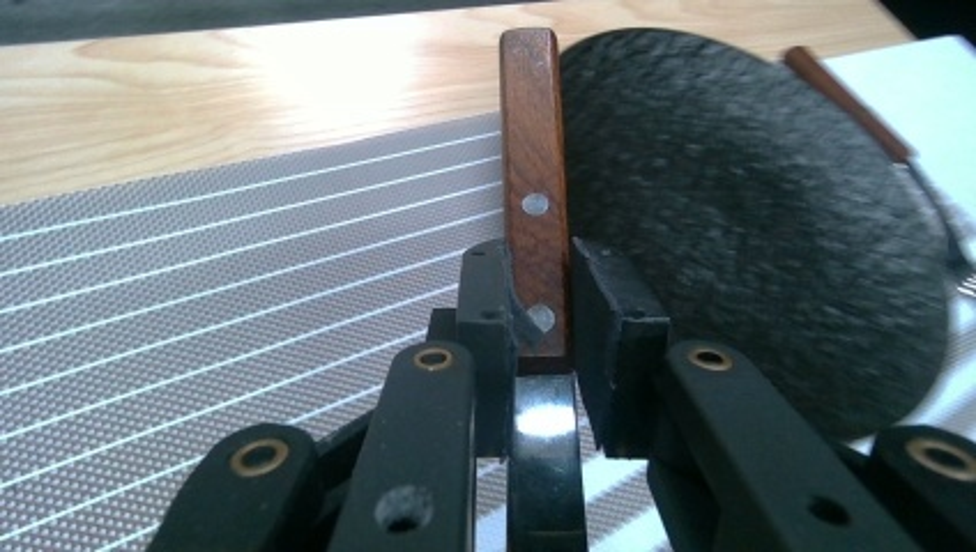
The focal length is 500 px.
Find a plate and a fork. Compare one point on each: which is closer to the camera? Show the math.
Plate: at (749, 208), depth ≈ 23.5 cm
Fork: at (852, 104), depth ≈ 29.2 cm
Comparison: 23.5 < 29.2
Closer to the camera: plate
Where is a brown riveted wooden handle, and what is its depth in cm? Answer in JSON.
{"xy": [530, 148], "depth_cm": 11.7}
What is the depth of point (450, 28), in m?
0.288
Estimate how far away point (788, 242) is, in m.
0.231
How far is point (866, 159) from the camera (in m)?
0.255
